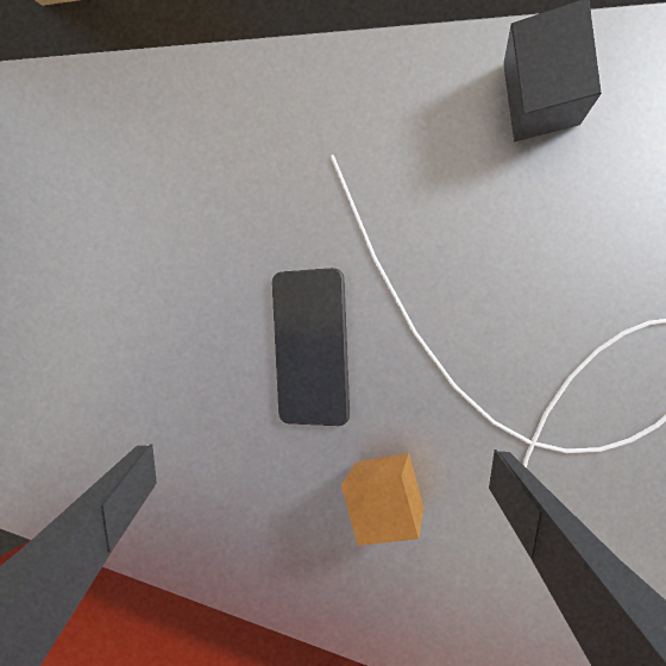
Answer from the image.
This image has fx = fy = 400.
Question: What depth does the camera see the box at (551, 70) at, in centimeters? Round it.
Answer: approx. 29 centimeters

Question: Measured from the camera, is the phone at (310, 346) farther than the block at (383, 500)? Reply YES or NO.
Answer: YES

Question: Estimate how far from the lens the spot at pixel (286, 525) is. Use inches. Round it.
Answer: approx. 17 inches

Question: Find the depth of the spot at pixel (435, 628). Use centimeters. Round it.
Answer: approx. 40 centimeters

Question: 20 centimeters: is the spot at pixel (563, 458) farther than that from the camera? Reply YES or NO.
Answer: YES

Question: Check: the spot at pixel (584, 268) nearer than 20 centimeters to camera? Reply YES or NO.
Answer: NO

